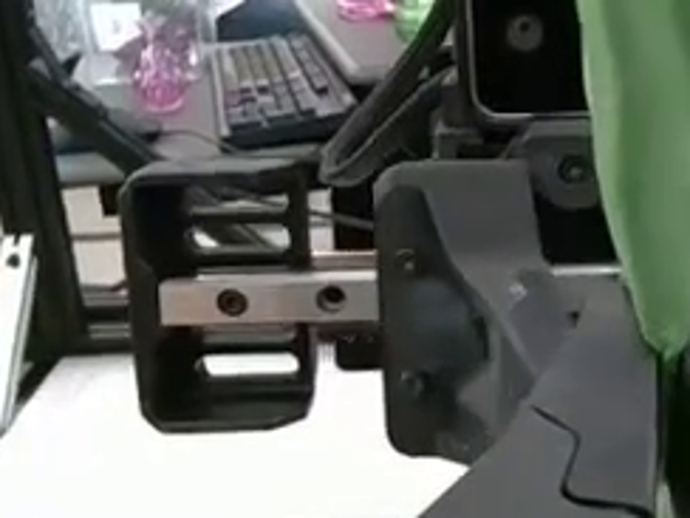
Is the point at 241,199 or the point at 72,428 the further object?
the point at 72,428

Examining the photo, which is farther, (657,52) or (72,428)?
(72,428)

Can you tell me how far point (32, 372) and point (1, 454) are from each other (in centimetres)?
10.3

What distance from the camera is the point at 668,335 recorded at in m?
0.084

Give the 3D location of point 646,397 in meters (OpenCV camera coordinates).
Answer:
(0.025, 0.012, 0.073)

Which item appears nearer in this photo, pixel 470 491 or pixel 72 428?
pixel 470 491

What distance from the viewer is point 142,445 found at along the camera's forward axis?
703 mm

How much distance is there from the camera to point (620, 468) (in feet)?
0.206

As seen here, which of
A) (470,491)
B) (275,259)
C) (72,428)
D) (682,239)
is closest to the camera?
(470,491)

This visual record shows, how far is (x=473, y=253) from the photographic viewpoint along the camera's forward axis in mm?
171

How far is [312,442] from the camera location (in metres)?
0.679

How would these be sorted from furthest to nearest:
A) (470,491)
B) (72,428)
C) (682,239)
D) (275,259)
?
(72,428)
(275,259)
(682,239)
(470,491)

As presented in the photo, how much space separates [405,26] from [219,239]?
89.0 cm

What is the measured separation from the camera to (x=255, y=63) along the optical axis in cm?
133.9

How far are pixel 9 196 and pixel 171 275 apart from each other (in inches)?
22.87

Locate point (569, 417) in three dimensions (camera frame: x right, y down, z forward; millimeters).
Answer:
(18, 12, 71)

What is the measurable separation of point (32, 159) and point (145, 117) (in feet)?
1.378

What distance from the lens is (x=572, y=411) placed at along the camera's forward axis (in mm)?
72

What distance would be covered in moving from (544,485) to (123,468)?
650 mm

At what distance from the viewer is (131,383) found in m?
0.781

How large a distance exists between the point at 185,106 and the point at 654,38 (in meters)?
1.148

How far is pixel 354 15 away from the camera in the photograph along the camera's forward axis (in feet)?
4.448

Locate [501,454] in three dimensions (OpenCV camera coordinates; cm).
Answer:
(1.1, 1.4, 6.7)
